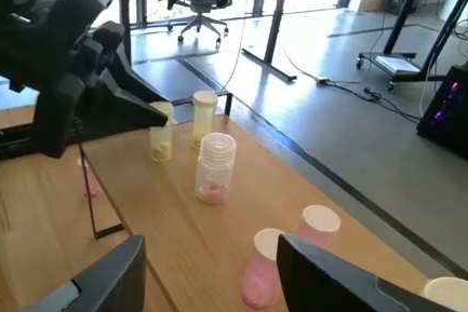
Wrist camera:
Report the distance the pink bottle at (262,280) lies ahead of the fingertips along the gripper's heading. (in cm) That'd be 10.6 cm.
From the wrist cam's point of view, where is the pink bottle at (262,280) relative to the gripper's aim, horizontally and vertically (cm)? Correction is 4.2 cm to the right and 8.7 cm down.
